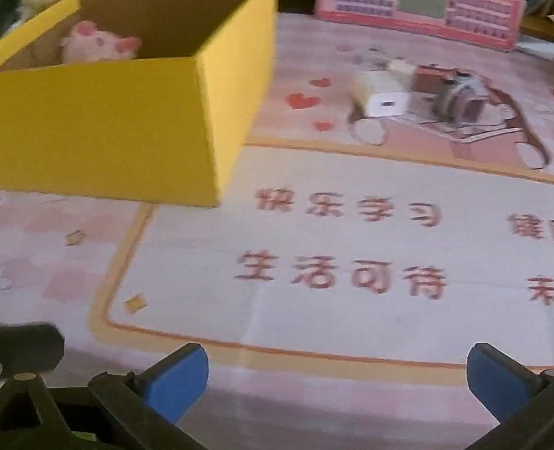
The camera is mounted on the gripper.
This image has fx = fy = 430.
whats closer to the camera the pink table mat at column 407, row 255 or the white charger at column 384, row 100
pink table mat

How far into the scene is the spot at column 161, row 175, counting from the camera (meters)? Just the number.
0.305

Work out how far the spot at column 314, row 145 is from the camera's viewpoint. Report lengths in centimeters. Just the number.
37.5

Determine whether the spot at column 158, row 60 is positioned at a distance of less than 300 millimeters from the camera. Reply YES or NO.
YES

